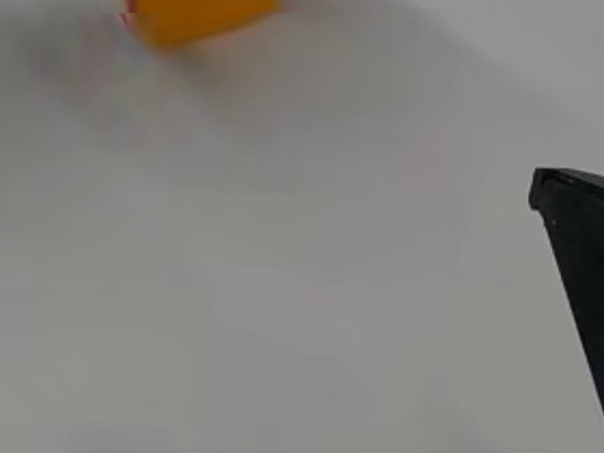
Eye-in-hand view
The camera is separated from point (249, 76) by 301 mm.
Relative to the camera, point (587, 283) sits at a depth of 99 mm.
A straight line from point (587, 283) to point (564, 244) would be 7 mm long.
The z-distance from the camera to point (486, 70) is 311 mm.
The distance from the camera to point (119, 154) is 270 mm.
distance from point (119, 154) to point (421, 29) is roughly 128 mm
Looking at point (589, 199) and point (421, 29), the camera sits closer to point (589, 199).
